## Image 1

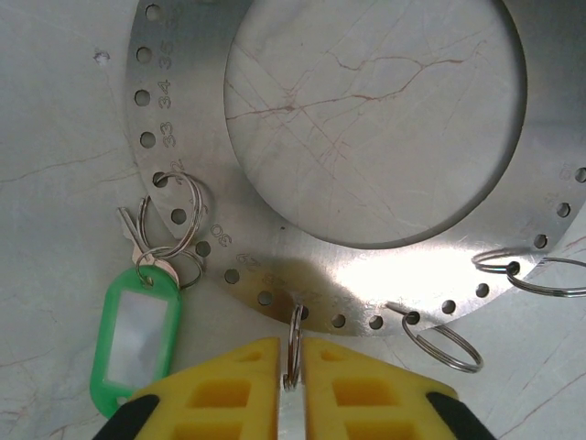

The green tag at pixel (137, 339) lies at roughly 10.3 cm from the camera.
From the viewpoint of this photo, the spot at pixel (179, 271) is 10.4 cm away.
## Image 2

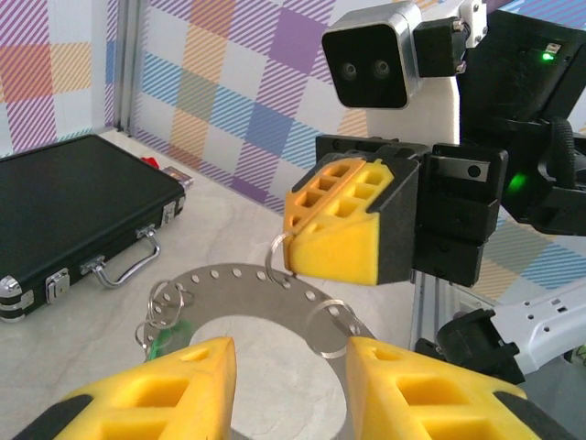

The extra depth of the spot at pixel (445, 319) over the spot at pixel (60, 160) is 10.8 cm.
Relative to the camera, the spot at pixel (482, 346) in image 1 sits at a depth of 11.1 cm.
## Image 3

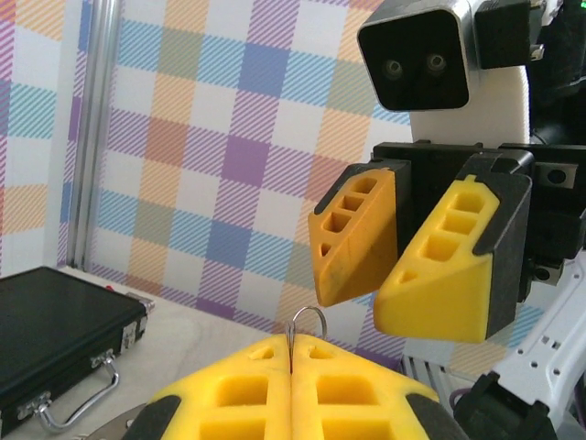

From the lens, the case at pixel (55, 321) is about 44.9 cm away.
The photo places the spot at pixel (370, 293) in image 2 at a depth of 62.3 cm.
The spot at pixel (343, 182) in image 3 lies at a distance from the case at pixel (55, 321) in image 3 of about 45.1 cm.
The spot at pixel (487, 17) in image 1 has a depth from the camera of 10.2 cm.
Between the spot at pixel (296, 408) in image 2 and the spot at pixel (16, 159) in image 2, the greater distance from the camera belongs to the spot at pixel (16, 159) in image 2.
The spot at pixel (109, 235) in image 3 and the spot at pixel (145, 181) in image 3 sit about 15.6 cm from each other.
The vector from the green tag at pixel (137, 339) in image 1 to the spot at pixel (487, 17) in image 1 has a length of 13.7 cm.
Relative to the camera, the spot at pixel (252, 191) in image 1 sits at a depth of 10.2 cm.
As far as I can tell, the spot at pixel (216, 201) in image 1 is 10.3 cm from the camera.
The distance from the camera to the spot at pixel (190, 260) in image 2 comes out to 54.7 cm.
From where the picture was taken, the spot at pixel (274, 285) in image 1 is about 10.5 cm away.
